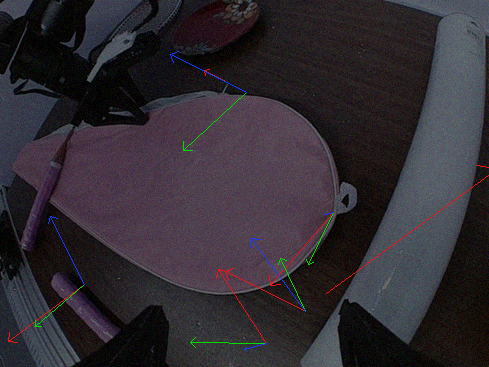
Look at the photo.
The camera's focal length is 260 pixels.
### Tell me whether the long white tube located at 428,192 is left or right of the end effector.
Right.

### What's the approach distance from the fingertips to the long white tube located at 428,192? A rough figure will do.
8 cm.

